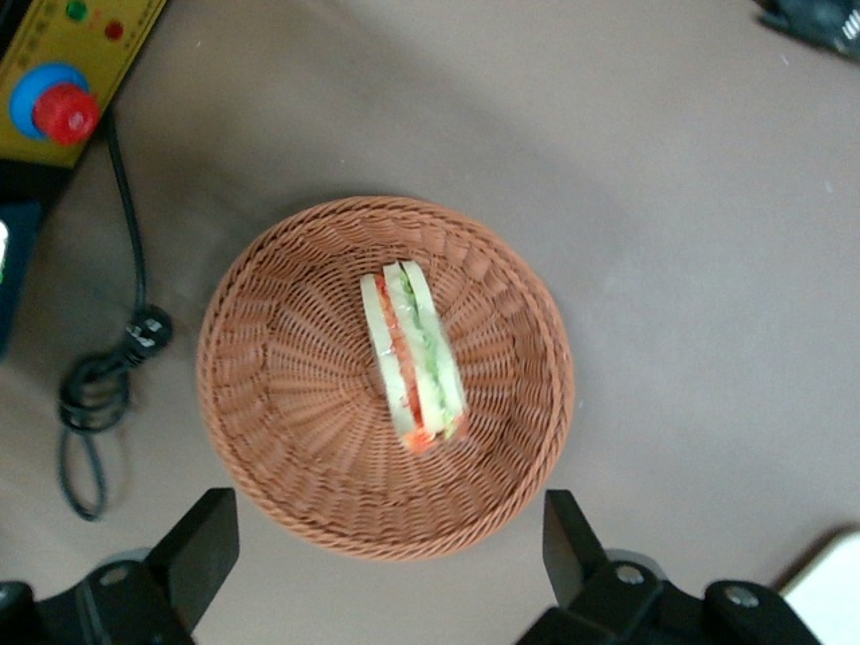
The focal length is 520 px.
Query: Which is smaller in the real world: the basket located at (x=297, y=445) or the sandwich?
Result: the sandwich
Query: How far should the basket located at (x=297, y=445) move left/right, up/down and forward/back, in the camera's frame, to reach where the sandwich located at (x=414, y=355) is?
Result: right by 4.3 inches, up by 3.4 inches, back by 4.4 inches
